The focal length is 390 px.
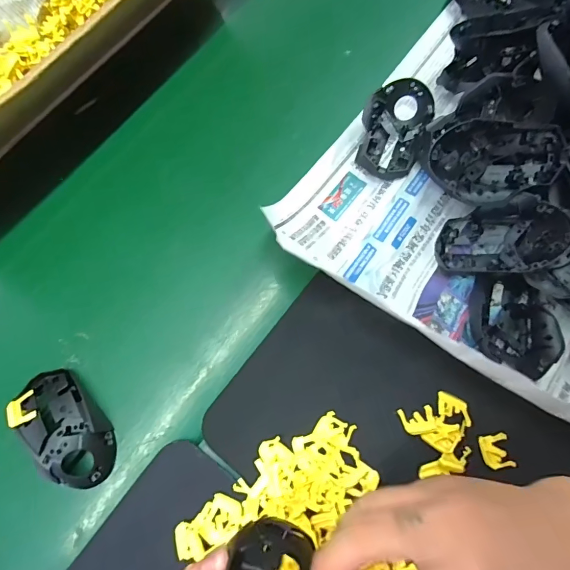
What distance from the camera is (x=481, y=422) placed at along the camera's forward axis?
0.382 metres

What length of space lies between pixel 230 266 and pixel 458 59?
36.0cm

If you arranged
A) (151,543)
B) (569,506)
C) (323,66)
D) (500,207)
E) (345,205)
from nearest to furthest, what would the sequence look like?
(569,506), (151,543), (500,207), (345,205), (323,66)

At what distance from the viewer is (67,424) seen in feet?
1.187

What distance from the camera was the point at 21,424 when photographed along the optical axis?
0.362 m

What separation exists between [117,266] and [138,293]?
38mm

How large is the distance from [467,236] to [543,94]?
15.1 cm

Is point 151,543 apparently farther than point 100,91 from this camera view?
No

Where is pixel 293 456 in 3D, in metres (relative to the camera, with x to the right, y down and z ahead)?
(0.007, 0.158, 0.367)

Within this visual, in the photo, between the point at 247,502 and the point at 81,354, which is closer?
the point at 247,502

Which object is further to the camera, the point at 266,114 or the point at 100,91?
the point at 100,91

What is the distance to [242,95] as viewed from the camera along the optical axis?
47.8cm

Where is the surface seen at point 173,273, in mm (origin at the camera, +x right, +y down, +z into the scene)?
(-128, -13, 447)

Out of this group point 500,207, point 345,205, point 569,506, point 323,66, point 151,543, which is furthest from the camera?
point 323,66

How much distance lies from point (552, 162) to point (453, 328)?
17.7cm

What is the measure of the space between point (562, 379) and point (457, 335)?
4.45 inches

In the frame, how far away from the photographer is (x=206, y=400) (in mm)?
391

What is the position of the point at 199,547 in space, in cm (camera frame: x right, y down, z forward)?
(-7.4, 22.6, 34.2)

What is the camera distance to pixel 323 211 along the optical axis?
0.428 m

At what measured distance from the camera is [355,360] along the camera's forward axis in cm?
40.8

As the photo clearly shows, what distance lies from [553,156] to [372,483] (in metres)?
0.340

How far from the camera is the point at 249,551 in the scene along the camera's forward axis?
0.222 metres

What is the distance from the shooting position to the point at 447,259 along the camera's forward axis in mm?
413
